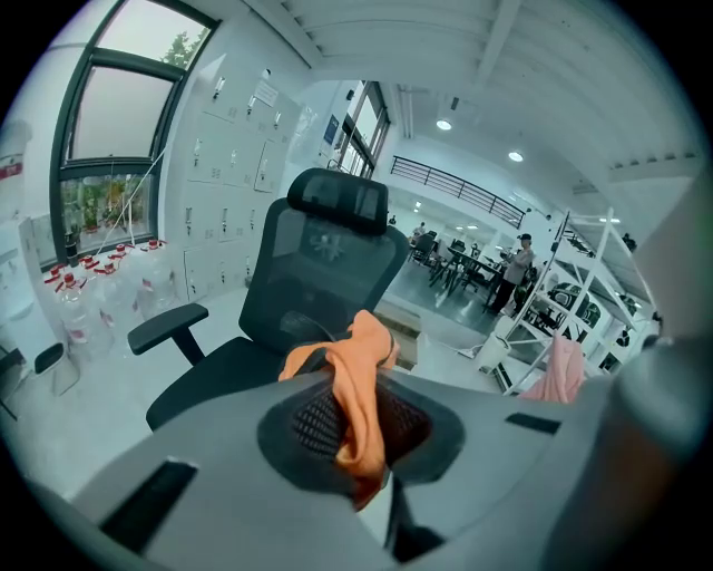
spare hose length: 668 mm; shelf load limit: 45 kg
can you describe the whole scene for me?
it's a fisheye view of a bright, white-walled indoor space with a black mesh office chair in front of the gripper and a piece of orange cloth by the jaws. there are pale lockers, a tall window and a bunch of clear bottles with red caps on the left. further back on the right there's a white metal rack, some tables and chairs, and a person wearing a cap.
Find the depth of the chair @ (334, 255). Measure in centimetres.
54.3 centimeters from the camera.
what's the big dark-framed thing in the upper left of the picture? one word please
window
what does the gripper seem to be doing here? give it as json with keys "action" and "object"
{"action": "holding", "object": "orange cloth"}
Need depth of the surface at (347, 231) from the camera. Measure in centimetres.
Maybe 53.9 centimeters.
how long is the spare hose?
668 mm
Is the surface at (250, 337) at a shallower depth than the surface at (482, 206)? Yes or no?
yes
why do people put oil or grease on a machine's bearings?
it cuts down friction and wear so the parts turn smoothly and don't overheat.
